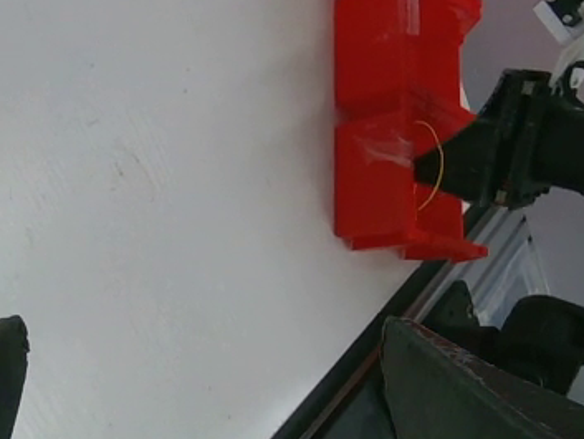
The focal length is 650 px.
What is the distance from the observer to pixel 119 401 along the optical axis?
1.275ft

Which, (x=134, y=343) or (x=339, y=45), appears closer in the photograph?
(x=134, y=343)

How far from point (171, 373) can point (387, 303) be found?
0.27m

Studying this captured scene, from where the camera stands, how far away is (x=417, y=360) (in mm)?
127

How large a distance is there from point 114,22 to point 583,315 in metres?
0.46

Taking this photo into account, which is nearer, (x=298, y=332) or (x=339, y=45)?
(x=298, y=332)

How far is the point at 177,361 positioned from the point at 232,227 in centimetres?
10.9

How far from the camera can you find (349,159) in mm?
573

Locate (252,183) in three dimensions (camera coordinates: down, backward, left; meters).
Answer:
(-0.028, -0.504, 0.032)

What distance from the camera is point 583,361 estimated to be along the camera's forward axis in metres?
0.56

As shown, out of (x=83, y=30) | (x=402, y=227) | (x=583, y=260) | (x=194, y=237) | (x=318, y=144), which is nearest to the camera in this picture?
(x=83, y=30)

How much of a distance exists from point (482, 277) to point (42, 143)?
0.56m

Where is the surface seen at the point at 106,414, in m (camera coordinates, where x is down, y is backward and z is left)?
(0.119, -0.380, 0.113)

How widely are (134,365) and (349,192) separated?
0.827ft

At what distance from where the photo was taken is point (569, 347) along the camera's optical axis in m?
0.57

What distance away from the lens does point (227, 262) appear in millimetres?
475

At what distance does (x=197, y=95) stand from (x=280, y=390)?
23.2 cm

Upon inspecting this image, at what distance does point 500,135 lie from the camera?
49.5cm

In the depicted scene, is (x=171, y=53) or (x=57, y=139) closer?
(x=57, y=139)

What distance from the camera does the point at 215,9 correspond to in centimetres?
49.5

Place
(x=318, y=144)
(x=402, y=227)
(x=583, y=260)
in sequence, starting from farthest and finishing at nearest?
1. (x=583, y=260)
2. (x=318, y=144)
3. (x=402, y=227)

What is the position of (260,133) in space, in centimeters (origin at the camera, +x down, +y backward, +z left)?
(-6.7, -51.9, 2.6)

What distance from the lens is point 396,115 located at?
546 millimetres
